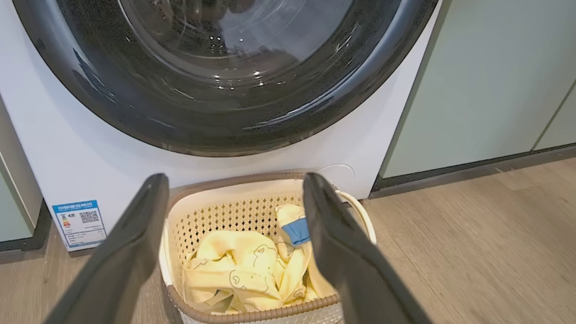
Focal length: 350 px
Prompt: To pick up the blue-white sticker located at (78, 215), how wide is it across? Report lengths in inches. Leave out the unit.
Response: 2.8

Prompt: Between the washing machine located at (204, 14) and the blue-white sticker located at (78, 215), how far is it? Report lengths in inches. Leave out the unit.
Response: 14.9

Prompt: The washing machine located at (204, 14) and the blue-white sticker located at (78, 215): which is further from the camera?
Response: blue-white sticker

